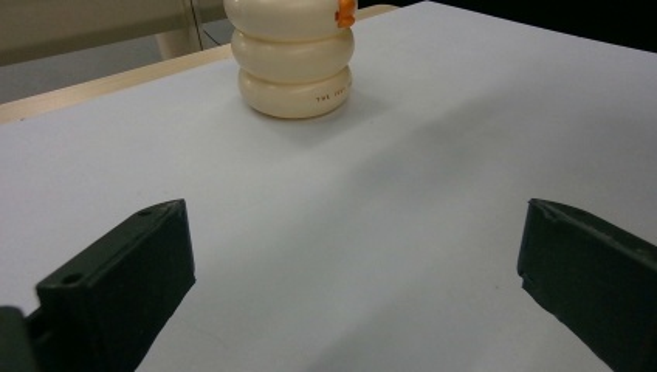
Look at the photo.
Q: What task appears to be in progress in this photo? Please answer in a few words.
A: Possibly approaching an object on a table
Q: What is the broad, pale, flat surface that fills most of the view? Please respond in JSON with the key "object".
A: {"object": "tabletop"}
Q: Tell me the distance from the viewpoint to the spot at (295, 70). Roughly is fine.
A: 255 mm
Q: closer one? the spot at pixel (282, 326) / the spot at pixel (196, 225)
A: the spot at pixel (282, 326)
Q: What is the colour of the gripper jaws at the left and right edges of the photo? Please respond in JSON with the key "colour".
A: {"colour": "black"}
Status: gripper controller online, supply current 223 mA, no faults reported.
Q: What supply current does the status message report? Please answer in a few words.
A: 223 mA
